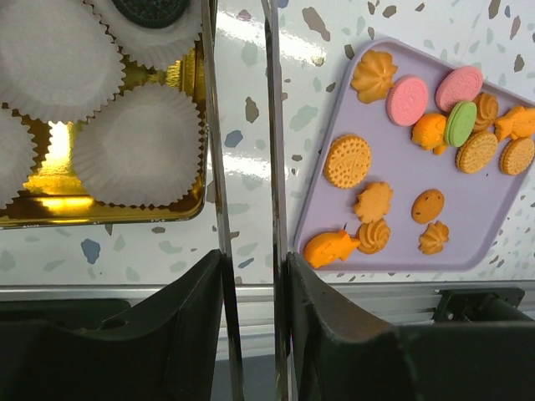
- If the right half of the photo were blacked out, could you still see the orange flower cookie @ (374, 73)?
Options: no | yes
- no
- If the camera turned away from the orange flower cookie by mistake, from which edge of the view would the orange flower cookie leave, left or right?
Options: left | right
- right
